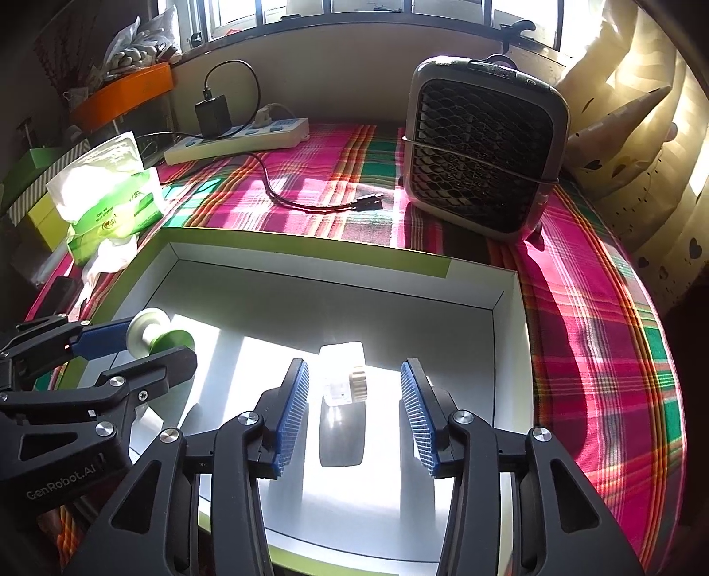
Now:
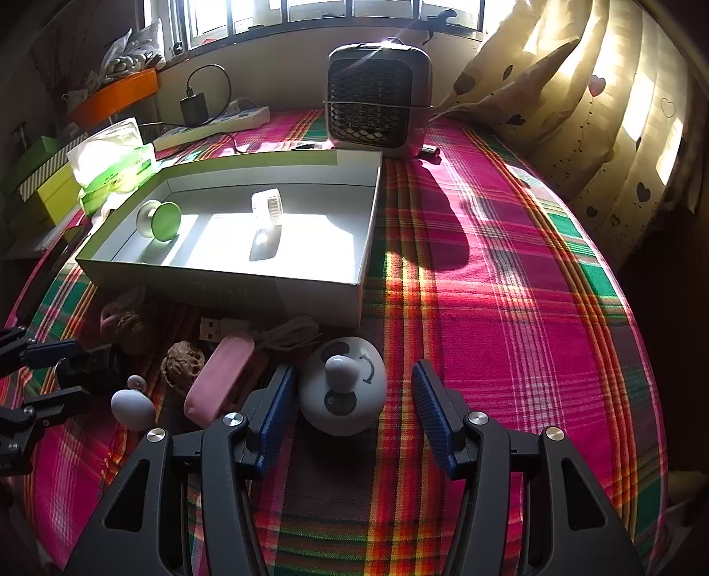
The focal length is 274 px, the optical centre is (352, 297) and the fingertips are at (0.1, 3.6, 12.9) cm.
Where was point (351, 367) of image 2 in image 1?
out of view
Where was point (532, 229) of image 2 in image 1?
[635, 364]
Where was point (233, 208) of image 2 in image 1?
[277, 328]
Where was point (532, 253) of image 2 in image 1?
[634, 411]
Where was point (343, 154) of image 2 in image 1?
[458, 266]
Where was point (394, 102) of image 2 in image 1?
[517, 167]
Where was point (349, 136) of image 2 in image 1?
[442, 200]
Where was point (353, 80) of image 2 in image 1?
[460, 119]
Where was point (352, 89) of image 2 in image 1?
[457, 132]
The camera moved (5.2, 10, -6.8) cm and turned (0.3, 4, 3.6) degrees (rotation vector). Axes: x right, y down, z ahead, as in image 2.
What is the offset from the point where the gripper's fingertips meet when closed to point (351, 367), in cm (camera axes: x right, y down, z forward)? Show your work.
Same point in image 1: out of view, so can't triangulate
Depth by eye ≈ 9.9 cm
Right of the camera = (x − centre x) × depth / focal length = (351 − 352) × 9.9 / 274 = 0.0 cm
Down from the camera = (y − centre y) × depth / focal length = (367 − 297) × 9.9 / 274 = 2.5 cm
Offset = (right, down, depth) − fingertips = (0.0, 2.5, 9.9) − (0.1, 3.6, 12.9) = (-0.1, -1.1, -3.0) cm
Would closing now pinch that exact spot? maybe
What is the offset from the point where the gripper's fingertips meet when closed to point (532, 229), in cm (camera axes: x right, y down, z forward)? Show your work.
Same point in image 1: (635, 364)
Lens distortion: too large to triangulate
Depth by eye ≈ 20.1 cm
Right of the camera ≈ 16.1 cm
Down from the camera ≈ -6.1 cm
Offset = (right, down, depth) − fingertips = (16.1, -6.1, 20.1) − (0.1, 3.6, 12.9) = (16.0, -9.7, 7.2) cm
Would closing now pinch that exact spot? no
